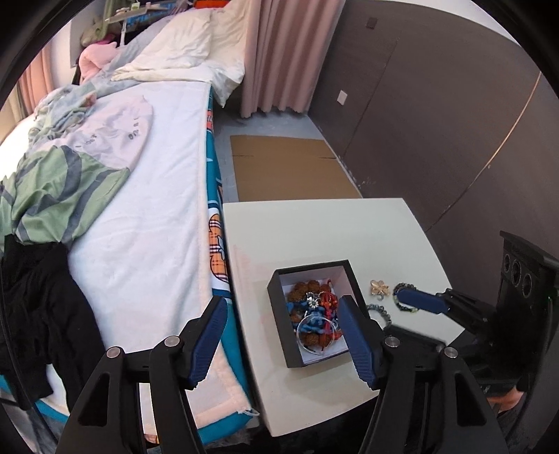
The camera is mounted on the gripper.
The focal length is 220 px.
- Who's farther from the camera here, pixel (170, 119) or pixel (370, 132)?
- Pixel (370, 132), I'd say.
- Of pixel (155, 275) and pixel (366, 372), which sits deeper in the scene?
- Pixel (155, 275) sits farther back.
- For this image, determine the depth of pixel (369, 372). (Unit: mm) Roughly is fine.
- Depth: 65 mm.
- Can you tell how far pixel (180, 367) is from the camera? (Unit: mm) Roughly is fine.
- About 63 mm.
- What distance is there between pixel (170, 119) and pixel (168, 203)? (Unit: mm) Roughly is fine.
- I get 356 mm.
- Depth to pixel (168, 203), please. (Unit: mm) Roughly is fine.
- 333 mm, roughly.
